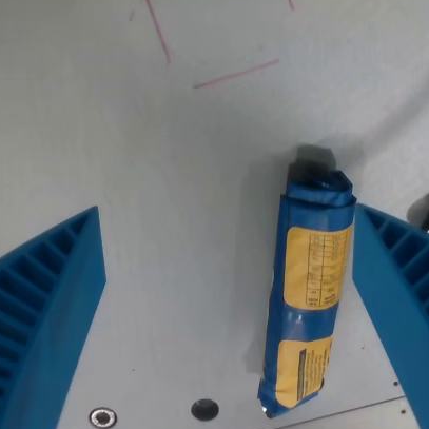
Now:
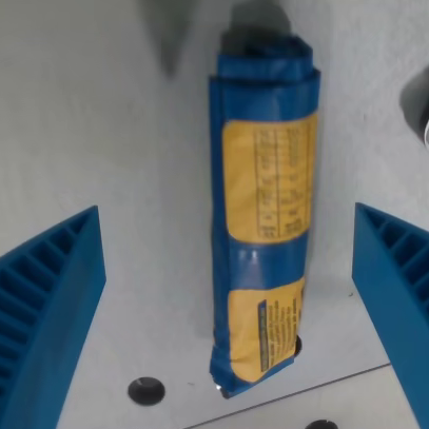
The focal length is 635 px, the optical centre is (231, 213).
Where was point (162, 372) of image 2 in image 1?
[218, 396]
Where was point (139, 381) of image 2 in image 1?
[198, 402]
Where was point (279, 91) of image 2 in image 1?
[329, 211]
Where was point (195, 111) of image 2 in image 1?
[265, 213]
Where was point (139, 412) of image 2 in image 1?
[198, 425]
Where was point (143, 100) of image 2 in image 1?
[230, 204]
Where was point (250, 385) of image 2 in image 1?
[288, 409]
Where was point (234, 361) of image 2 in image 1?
[278, 391]
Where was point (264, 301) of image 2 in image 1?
[304, 350]
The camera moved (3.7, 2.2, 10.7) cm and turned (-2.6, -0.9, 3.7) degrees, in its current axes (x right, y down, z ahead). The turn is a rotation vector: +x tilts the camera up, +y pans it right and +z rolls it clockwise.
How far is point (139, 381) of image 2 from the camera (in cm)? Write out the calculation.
In image 1: (198, 402)
Lens distortion: small
With the camera's turn undone = (198, 402) rotated by (2.6, 0.9, -3.7) degrees = (220, 372)
Disparity in x = 220 − 139 = 81 px
Pixels from centre = 220 − 231 = -11 px
Depth = (focal length × move right − pixels from centre × move ahead) ÷ disparity = (635 × 3.7 − (-11) × 10.7) ÷ 81 = (2349.5 − (-117.7)) ÷ 81 = 2467.2 ÷ 81 = 30.5 cm
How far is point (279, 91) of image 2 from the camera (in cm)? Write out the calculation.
In image 1: (329, 211)
Lens distortion: small
With the camera's turn undone = (329, 211) rotated by (2.6, 0.9, -3.7) degrees = (338, 175)
Disparity in y = 175 − 91 = 84 px
Pixels from centre = 175 − 213 = -38 px
Depth = (focal length × move down − pixels from centre × move ahead) ÷ disparity = (635 × 2.2 − (-38) × 10.7) ÷ 84 = (1397 − (-406.6)) ÷ 84 = 1803.6 ÷ 84 = 21.5 cm
